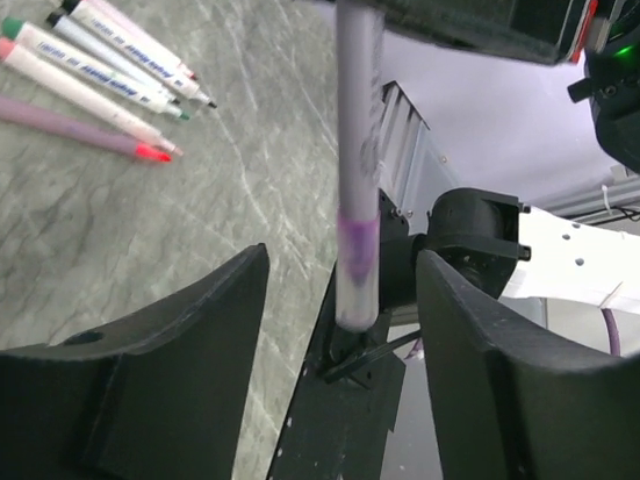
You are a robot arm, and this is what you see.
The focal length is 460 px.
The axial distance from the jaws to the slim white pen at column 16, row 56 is 12.8 centimetres.
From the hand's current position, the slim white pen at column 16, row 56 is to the left.
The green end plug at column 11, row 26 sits 24.1 centimetres from the camera.
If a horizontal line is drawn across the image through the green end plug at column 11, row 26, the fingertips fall below it.
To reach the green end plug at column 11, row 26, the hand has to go left.
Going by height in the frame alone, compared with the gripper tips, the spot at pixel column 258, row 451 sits lower.
